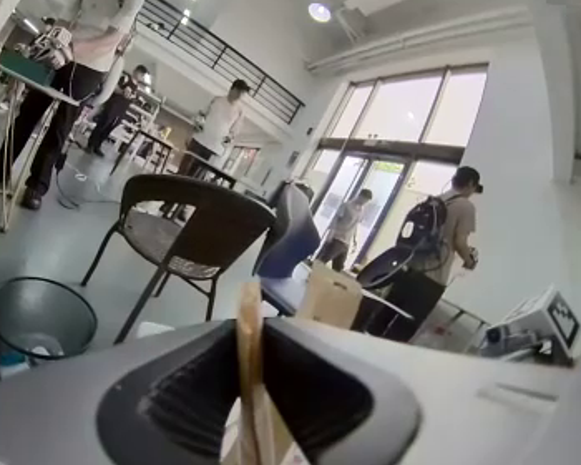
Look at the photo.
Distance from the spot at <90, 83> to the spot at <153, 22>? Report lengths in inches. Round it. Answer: ~168in
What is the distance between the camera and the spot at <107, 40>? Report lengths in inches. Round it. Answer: ~32in
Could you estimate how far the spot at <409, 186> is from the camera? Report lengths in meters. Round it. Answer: ~3.59m
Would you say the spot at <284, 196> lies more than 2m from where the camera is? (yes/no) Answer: no
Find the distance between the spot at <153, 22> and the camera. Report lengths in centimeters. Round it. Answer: ~332cm
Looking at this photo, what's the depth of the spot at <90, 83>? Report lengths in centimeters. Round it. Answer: ~92cm
